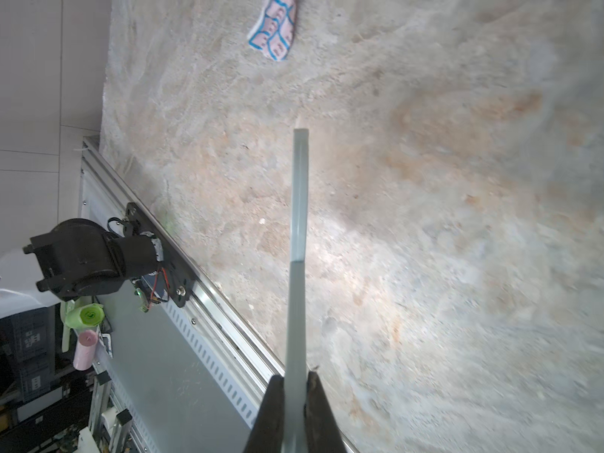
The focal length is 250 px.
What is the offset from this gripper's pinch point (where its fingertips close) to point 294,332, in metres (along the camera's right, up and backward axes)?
(0.003, 0.020, -0.001)

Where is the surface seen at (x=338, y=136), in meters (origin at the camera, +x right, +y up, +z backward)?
(0.033, 0.077, -0.247)

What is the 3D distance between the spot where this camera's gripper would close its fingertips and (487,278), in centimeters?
18.3

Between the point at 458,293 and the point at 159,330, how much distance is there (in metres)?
0.485

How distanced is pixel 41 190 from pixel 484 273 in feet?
2.506

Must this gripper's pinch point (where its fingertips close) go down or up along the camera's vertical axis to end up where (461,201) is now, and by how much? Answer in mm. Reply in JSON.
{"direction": "up", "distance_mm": 74}

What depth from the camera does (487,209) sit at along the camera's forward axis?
0.195 m

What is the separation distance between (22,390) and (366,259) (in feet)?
10.482

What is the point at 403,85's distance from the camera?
21.5 cm

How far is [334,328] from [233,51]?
311 mm

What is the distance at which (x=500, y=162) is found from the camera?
0.620 feet

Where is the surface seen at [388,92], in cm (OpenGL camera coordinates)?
(7.0, 10.2, -22.1)

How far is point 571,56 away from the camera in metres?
0.169

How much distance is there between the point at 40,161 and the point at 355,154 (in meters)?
0.625

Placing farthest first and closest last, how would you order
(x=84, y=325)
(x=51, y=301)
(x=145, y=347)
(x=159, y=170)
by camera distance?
(x=84, y=325) → (x=145, y=347) → (x=159, y=170) → (x=51, y=301)

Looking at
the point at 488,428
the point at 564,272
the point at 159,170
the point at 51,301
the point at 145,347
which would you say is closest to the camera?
the point at 564,272

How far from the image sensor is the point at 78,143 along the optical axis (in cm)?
52.0

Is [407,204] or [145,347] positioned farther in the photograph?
[145,347]

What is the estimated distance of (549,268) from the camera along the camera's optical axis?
181mm

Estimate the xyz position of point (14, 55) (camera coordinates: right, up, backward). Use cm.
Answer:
(-46.1, 25.7, -40.2)

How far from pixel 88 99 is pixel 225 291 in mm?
470

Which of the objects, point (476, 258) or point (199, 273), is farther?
point (199, 273)

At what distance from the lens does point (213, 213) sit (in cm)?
34.8

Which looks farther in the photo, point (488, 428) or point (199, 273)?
point (199, 273)

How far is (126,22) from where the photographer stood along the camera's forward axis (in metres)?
0.399

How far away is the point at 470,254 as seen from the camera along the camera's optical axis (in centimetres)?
20.3

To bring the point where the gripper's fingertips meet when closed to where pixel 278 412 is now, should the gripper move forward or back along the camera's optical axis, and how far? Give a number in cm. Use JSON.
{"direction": "back", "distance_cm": 2.0}
